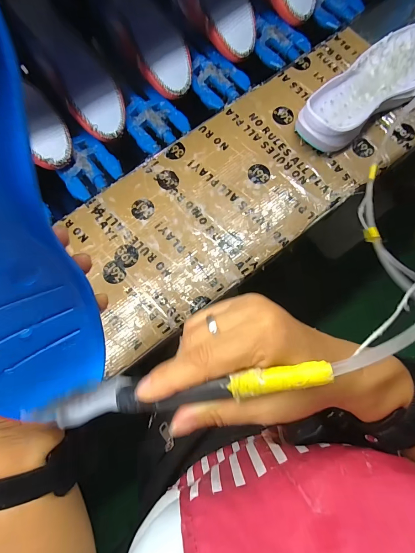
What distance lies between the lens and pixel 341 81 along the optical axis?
47.2 cm

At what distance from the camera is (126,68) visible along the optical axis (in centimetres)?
54.3

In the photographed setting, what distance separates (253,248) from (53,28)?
0.46 m

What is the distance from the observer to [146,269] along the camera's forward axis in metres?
0.43

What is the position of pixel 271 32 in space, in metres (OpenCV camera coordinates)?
(0.120, -0.457, 0.578)

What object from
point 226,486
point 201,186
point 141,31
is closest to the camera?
point 226,486

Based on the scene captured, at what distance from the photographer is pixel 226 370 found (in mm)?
155

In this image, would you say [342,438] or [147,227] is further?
[147,227]

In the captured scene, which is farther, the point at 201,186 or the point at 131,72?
the point at 131,72

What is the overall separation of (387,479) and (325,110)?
0.48 metres

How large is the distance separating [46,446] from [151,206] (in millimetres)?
328

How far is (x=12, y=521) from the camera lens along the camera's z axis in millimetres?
210

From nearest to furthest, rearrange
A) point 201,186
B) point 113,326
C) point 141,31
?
point 113,326
point 201,186
point 141,31

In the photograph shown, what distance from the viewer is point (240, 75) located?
56.1 centimetres

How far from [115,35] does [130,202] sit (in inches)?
12.30

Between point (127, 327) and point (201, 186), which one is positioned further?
point (201, 186)

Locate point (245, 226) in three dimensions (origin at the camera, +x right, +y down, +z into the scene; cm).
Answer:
(5.5, -7.4, 44.7)

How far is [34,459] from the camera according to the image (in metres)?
0.23

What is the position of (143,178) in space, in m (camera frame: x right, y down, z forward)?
(-0.098, -0.149, 0.467)

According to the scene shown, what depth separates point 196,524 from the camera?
0.596 feet

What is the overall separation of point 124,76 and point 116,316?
1.427 ft

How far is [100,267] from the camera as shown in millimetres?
432

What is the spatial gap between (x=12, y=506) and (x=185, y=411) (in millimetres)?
164
